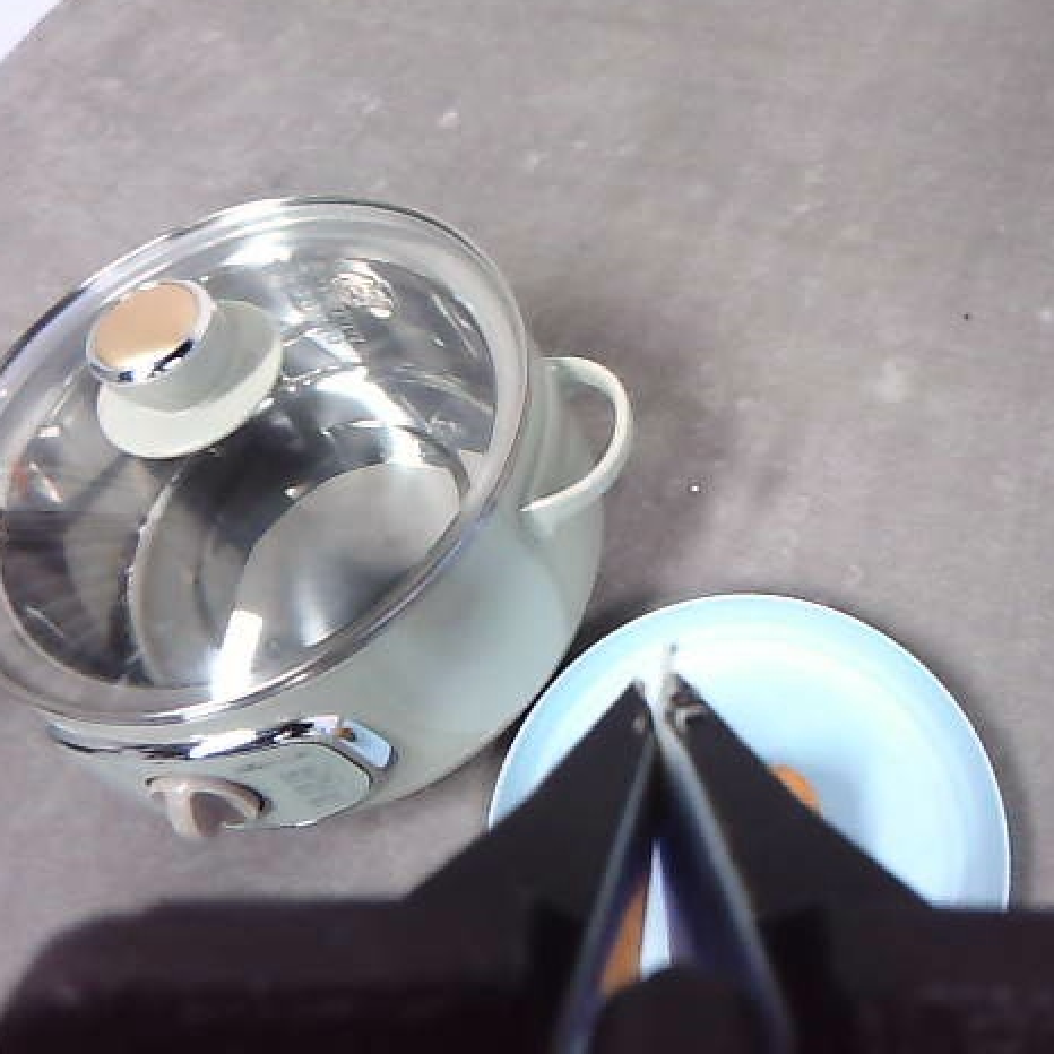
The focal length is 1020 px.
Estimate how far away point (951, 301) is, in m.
0.533
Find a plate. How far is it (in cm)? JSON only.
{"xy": [867, 715], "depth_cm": 42.5}
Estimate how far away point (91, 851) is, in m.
0.461
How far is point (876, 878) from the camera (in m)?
0.084
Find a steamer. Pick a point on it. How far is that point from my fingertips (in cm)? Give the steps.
Where the fingertips would meet: pixel (659, 704), depth ≈ 13.4 cm
Steamer: pixel (564, 571), depth ≈ 41.3 cm
Ahead = object depth − fingertip depth = 41.3 − 13.4 = 27.9 cm
Right of the fingertips ≈ -3.9 cm
Down from the fingertips ≈ 0.0 cm
Total distance = √(ahead² + right² + down²) = √(27.9² + (-3.9)² + 0.0²) = 28.2 cm
